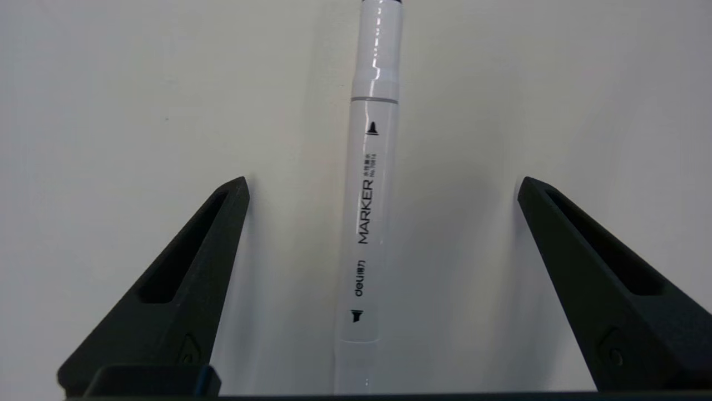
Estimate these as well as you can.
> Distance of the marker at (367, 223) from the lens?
The depth is 11.8 cm.
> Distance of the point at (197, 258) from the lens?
The depth is 8.3 cm.
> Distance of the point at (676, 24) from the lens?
The depth is 12.6 cm.
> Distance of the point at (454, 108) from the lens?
The depth is 13.0 cm.
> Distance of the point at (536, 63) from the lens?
The depth is 12.8 cm.
